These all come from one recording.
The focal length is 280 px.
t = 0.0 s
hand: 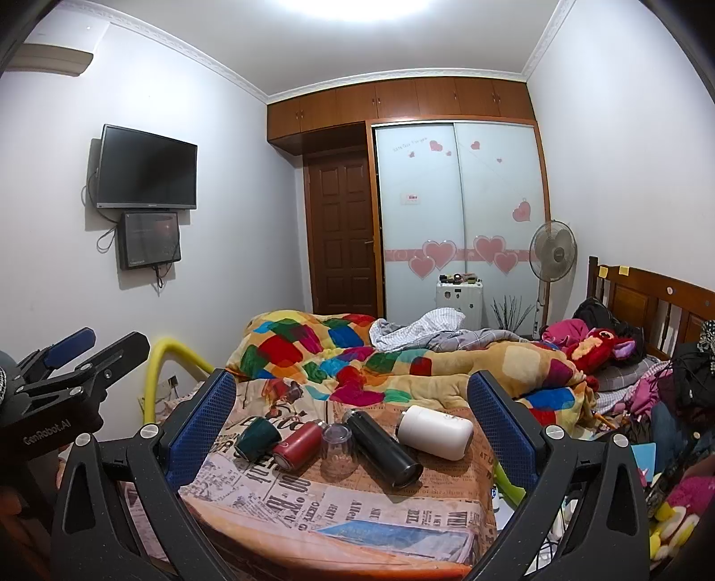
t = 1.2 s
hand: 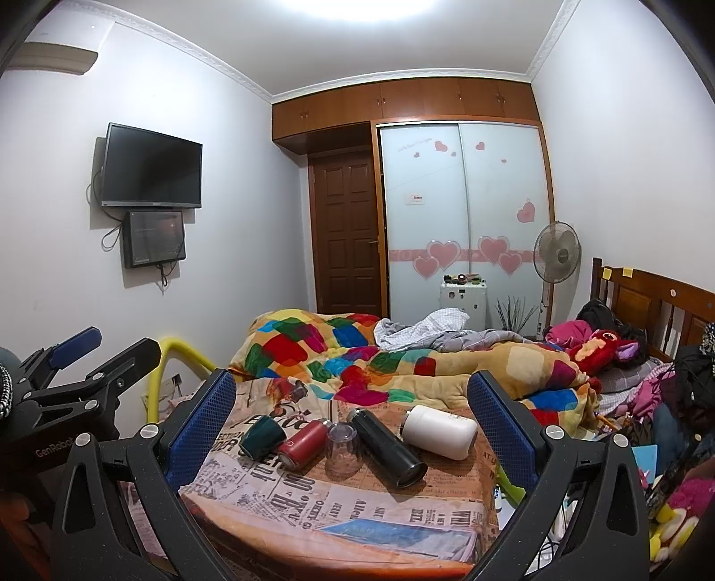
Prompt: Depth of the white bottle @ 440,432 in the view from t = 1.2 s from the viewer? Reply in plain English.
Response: The camera is 43.8 cm from the white bottle @ 440,432 in the view from t = 1.2 s.

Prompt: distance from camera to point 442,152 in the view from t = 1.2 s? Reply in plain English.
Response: Somewhere near 204.6 cm.

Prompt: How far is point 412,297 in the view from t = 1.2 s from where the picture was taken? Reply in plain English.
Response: The camera is 238.6 cm from point 412,297 in the view from t = 1.2 s.

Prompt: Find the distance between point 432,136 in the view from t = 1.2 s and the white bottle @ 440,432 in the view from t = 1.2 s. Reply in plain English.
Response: Approximately 235.1 cm.

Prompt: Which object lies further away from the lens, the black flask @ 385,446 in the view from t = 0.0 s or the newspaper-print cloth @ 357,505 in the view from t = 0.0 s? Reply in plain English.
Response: Probably the black flask.

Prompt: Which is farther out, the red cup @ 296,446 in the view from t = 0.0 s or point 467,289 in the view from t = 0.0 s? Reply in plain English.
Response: Farther: point 467,289 in the view from t = 0.0 s

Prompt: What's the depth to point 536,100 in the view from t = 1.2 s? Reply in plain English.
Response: Maybe 160.4 cm.

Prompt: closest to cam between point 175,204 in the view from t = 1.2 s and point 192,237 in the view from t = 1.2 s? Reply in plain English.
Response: Point 175,204 in the view from t = 1.2 s is closest.

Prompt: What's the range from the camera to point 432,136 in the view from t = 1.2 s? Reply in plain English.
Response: It's 204.2 cm away.

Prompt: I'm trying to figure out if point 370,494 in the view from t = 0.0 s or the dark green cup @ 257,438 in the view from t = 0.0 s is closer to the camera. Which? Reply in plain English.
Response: Closer: point 370,494 in the view from t = 0.0 s

